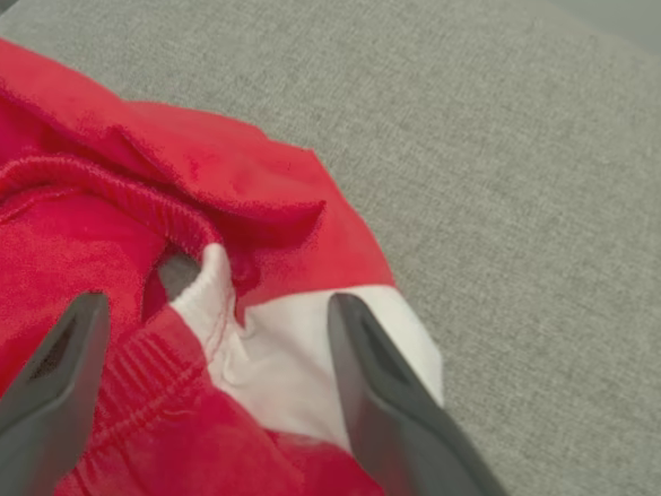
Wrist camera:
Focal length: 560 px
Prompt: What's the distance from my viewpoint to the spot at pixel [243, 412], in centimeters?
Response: 10.6 centimeters.

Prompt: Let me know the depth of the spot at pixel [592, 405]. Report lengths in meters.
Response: 0.159 meters.

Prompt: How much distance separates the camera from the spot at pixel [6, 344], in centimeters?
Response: 10.2 centimeters.

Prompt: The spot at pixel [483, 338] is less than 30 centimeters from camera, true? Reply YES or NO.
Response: YES.

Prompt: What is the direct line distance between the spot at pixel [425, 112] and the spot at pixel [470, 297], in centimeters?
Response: 6.7 centimeters.

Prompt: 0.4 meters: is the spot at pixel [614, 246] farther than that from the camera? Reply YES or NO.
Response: NO.

